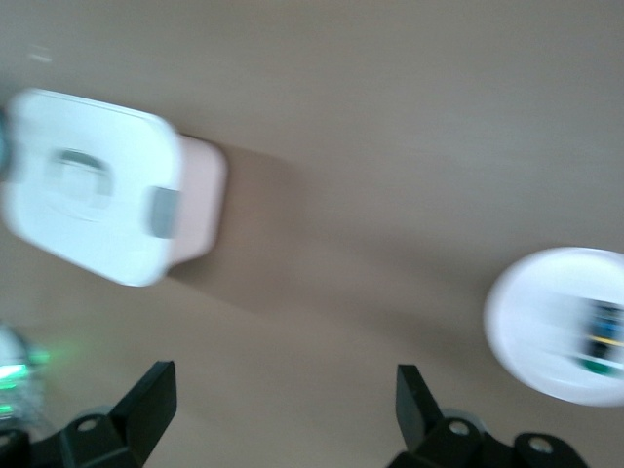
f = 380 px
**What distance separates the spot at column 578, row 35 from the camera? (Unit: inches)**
About 16.8 inches

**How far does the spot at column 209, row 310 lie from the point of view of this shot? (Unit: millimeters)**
About 669 millimeters

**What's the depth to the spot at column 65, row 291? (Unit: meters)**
About 0.818 meters

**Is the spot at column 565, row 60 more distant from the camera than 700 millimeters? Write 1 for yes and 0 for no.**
0

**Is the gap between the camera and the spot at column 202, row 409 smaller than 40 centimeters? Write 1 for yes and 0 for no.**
0

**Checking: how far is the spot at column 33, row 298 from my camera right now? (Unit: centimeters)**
About 86.6 centimeters

